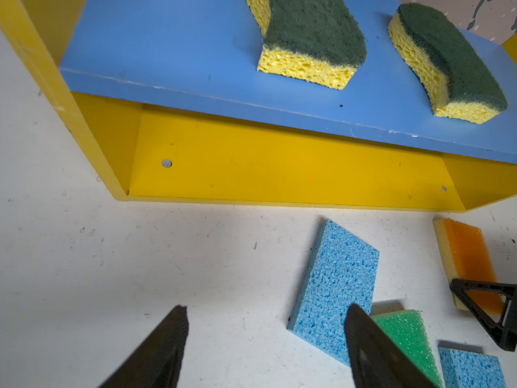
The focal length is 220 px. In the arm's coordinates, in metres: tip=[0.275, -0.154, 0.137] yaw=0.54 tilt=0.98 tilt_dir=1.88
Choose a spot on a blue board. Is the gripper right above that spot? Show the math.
Blue board: pixel (174, 54)
Spot straight below the gripper: (219, 312)
Error right in the picture ≈ -0.054 m
Error up in the picture ≈ 0.116 m
Picture right, in the arm's axes = (cos(yaw), sin(yaw)) = (cos(0.54), sin(0.54)) = (0.858, 0.514)
Picture up, in the arm's axes = (-sin(yaw), cos(yaw)) = (-0.514, 0.858)
Move = error right × picture right + error up × picture up = -0.054 × (0.858, 0.514) + 0.116 × (-0.514, 0.858) = (-0.106, 0.072) m
Goal = tip + move = (0.275, -0.154) + (-0.106, 0.072) = (0.169, -0.082) m
Length of the move = √((-0.106)² + 0.072²) = 0.128 m
Lined up (within 0.02 m)? 0.128 ≥ 0.02, so no
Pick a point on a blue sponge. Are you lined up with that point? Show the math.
Blue sponge: pixel (340, 278)
Spot straight below the gripper: (219, 312)
Error right in the picture ≈ 0.127 m
Error up in the picture ≈ 0.029 m
Picture right, in the arm's axes = (cos(yaw), sin(yaw)) = (cos(0.54), sin(0.54)) = (0.858, 0.514)
Picture up, in the arm's axes = (-sin(yaw), cos(yaw)) = (-0.514, 0.858)
Move = error right × picture right + error up × picture up = 0.127 × (0.858, 0.514) + 0.029 × (-0.514, 0.858) = (0.094, 0.090) m
Goal = tip + move = (0.275, -0.154) + (0.094, 0.090) = (0.369, -0.064) m
Length of the move = √(0.094² + 0.090²) = 0.130 m
Lined up (within 0.02 m)? 0.130 ≥ 0.02, so no
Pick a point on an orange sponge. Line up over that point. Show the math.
Orange sponge: pixel (467, 264)
Spot straight below the gripper: (219, 312)
Error right in the picture ≈ 0.334 m
Error up in the picture ≈ 0.049 m
Picture right, in the arm's axes = (cos(yaw), sin(yaw)) = (cos(0.54), sin(0.54)) = (0.858, 0.514)
Picture up, in the arm's axes = (-sin(yaw), cos(yaw)) = (-0.514, 0.858)
Move = error right × picture right + error up × picture up = 0.334 × (0.858, 0.514) + 0.049 × (-0.514, 0.858) = (0.261, 0.214) m
Goal = tip + move = (0.275, -0.154) + (0.261, 0.214) = (0.536, 0.060) m
Length of the move = √(0.261² + 0.214²) = 0.338 m
Lined up to begin with (within 0.02 m)? 0.338 ≥ 0.02, so no
